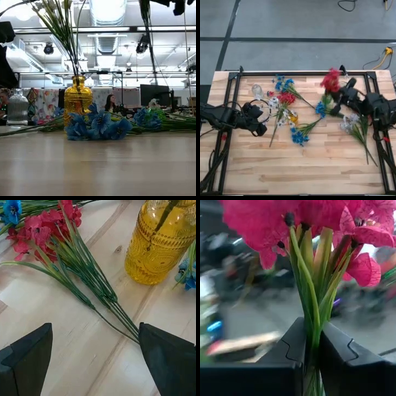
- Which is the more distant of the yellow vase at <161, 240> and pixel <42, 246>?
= pixel <42, 246>
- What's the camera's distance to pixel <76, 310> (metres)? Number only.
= 0.227
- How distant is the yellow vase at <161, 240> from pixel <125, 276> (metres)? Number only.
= 0.080
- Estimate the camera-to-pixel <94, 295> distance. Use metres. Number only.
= 0.237
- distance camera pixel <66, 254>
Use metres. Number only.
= 0.241
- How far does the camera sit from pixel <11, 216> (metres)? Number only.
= 0.239
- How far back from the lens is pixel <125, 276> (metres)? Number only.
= 0.254
